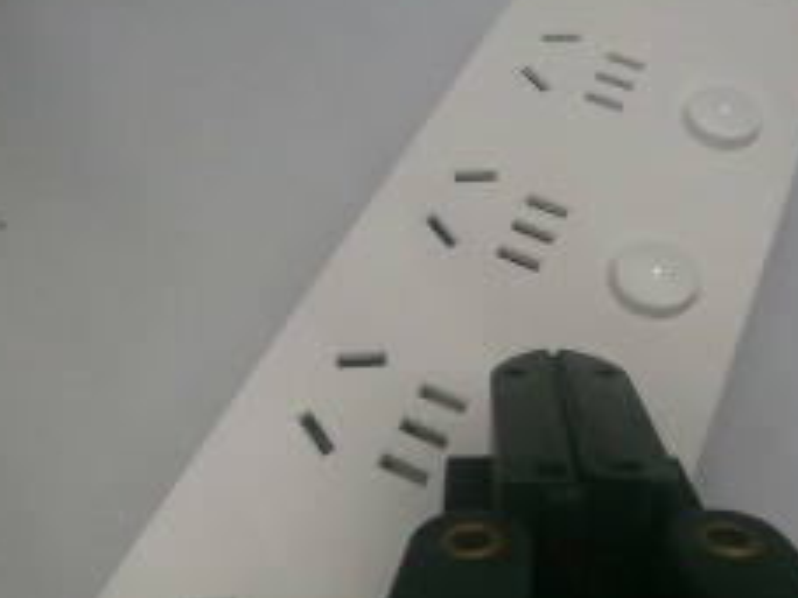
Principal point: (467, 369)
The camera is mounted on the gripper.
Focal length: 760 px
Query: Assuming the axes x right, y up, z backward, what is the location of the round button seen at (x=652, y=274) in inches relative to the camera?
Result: 1.2, 0.6, -5.0
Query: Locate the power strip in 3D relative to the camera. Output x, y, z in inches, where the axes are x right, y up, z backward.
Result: 0.7, 1.0, -5.3
